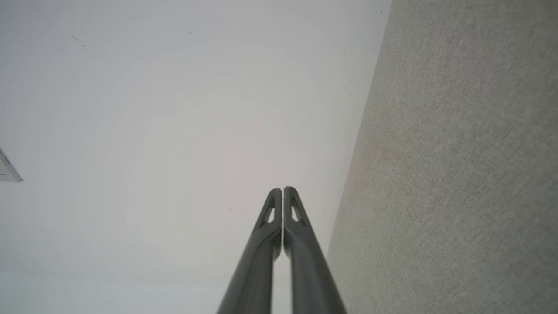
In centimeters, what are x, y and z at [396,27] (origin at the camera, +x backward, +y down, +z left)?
(-26.9, -16.5, -14.9)

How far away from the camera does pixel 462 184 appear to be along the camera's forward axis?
6.16 inches

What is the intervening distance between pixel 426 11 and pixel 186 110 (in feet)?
1.553

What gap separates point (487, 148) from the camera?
138 millimetres

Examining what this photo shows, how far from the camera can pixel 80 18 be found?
41.7 cm

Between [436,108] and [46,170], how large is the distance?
2.750 feet

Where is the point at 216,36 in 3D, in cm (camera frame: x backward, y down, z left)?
(-45.1, -25.4, 13.0)

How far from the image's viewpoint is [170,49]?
1.496 ft

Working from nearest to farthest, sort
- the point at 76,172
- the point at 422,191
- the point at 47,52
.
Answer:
the point at 422,191
the point at 47,52
the point at 76,172

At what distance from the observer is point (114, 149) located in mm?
535

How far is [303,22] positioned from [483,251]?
0.469 meters

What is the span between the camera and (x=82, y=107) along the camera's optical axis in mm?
489

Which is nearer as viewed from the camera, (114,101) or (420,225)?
(420,225)

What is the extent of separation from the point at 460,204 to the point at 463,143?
0.150ft

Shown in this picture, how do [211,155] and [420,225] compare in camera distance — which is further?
[211,155]

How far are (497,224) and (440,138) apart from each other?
3.05 inches

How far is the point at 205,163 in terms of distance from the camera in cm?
56.7

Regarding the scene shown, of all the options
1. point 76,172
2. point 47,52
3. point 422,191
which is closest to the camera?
point 422,191

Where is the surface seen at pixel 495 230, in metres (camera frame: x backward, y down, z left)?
(-0.131, 0.046, -0.137)

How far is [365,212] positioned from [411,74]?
0.198 meters

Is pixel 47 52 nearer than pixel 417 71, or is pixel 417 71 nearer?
pixel 417 71

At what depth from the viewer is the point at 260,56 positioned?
469mm

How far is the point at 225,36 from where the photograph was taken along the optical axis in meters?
0.453
